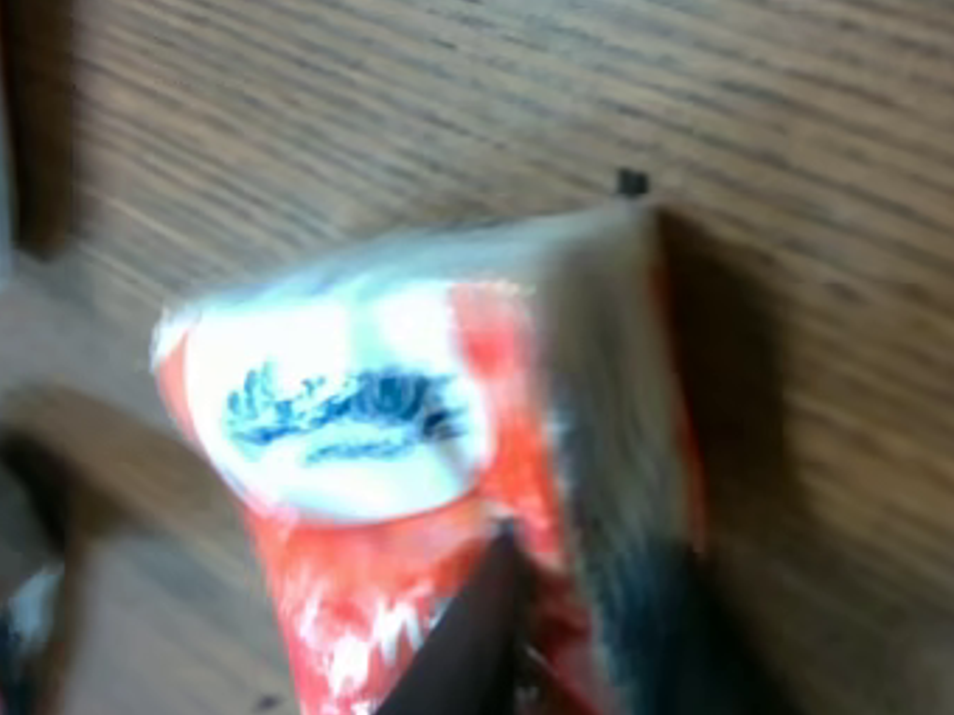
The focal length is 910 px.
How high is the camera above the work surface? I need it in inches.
The lens's height over the work surface is 3.3 inches.
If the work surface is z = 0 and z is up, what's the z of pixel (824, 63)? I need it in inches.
Measured up from the work surface, pixel (824, 63) is at 0.0 inches.
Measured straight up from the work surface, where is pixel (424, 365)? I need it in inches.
Pixel (424, 365) is 1.0 inches above the work surface.
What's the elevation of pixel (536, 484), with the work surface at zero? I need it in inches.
Pixel (536, 484) is 1.0 inches above the work surface.
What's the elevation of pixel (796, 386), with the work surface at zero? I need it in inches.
Pixel (796, 386) is 0.0 inches above the work surface.
